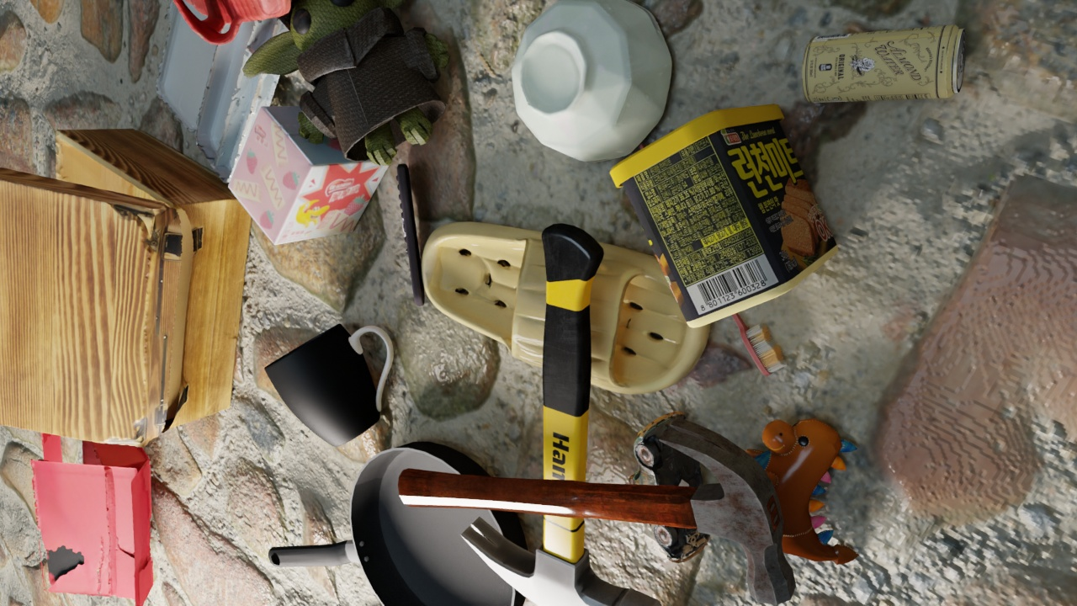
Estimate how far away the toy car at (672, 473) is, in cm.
57.4
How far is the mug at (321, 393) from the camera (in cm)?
74.4
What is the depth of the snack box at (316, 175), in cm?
69.0
